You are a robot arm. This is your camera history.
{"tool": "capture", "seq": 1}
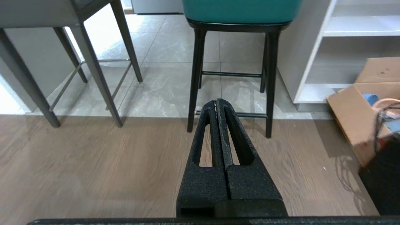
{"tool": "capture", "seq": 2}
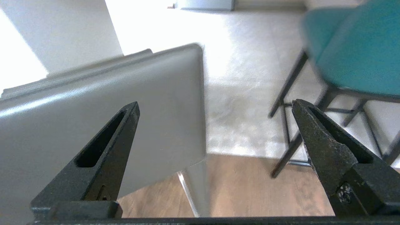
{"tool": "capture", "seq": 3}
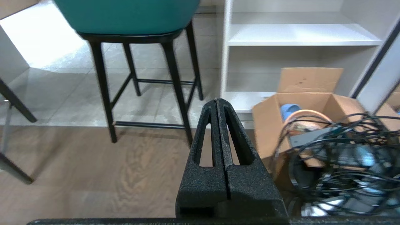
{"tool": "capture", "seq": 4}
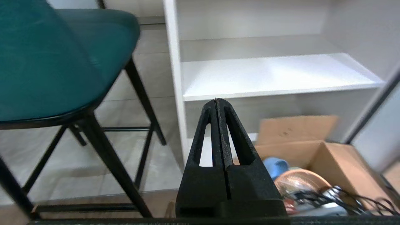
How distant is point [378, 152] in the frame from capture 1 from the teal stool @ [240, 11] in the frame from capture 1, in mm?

705 millimetres

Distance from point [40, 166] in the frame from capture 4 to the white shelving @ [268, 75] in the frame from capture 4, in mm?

788 millimetres

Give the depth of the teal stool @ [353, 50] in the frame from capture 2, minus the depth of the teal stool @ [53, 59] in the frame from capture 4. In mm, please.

147 millimetres

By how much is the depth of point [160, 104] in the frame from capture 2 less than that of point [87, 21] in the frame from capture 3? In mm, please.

333 millimetres

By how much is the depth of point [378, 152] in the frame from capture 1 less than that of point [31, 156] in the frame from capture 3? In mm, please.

207 millimetres

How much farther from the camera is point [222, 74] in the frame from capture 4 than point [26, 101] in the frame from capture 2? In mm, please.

398 millimetres

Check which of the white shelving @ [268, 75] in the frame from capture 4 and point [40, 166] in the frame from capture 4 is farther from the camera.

Point [40, 166] in the frame from capture 4

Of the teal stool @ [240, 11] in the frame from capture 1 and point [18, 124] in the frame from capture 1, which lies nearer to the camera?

The teal stool @ [240, 11] in the frame from capture 1

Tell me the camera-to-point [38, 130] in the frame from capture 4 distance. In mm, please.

1041 millimetres

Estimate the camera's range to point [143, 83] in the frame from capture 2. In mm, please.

199 millimetres

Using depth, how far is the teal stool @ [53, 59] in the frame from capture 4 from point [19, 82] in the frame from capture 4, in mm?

53 millimetres

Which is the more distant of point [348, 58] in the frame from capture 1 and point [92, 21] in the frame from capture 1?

Point [92, 21] in the frame from capture 1

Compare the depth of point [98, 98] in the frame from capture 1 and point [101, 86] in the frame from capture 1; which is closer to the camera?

Point [101, 86] in the frame from capture 1

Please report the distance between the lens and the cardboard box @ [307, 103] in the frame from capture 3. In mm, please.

897 millimetres

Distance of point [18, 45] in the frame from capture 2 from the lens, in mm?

658 millimetres

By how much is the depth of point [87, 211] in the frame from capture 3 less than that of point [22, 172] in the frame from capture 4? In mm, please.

113 millimetres

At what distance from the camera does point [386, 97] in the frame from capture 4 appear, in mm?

569 millimetres

